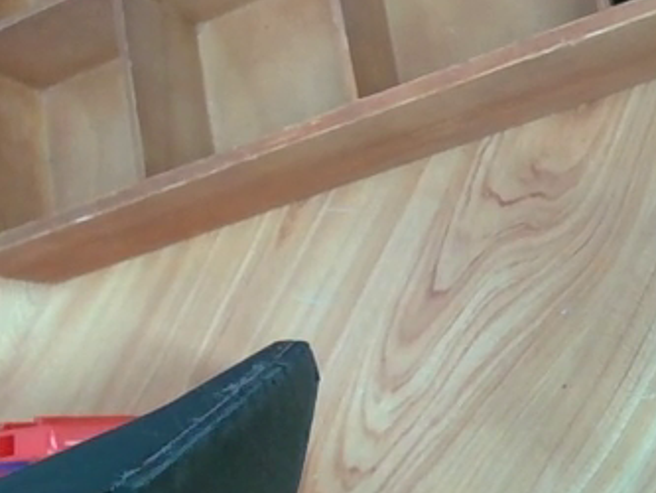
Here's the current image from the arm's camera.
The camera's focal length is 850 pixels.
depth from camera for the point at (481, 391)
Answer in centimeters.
29.3 centimeters

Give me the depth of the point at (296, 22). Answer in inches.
13.9 inches

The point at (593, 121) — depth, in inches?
11.4 inches

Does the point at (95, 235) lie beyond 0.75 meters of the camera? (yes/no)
No

